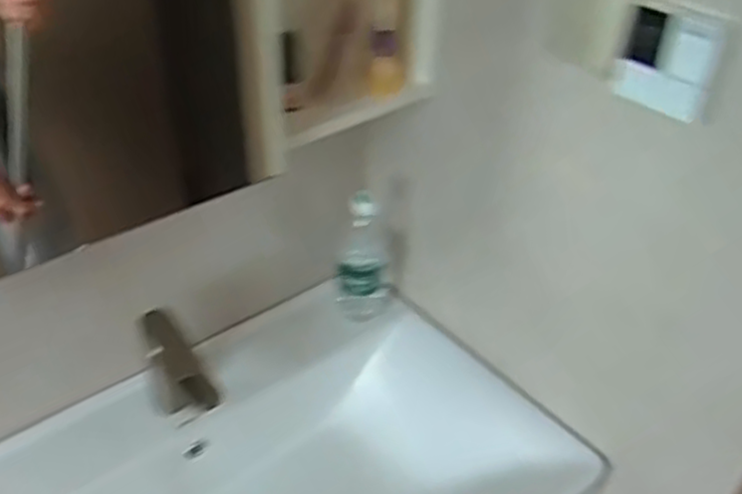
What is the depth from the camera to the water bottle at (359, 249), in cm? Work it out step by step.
Edges: (362, 191), (362, 320)
Actual size parallel to the image plane ≈ 17.9 cm
Size in pixels = 320 - 191 = 129 px
Focal length ≈ 770 px
Depth = focal length * actual size / size in pixels = 770 * 17.9 / 129 = 106.8 cm
